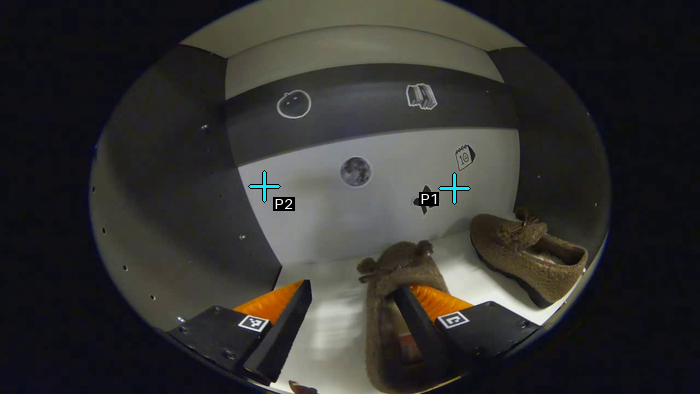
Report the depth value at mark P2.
approx. 223 mm
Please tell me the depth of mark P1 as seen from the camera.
approx. 235 mm
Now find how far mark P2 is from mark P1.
approx. 280 mm
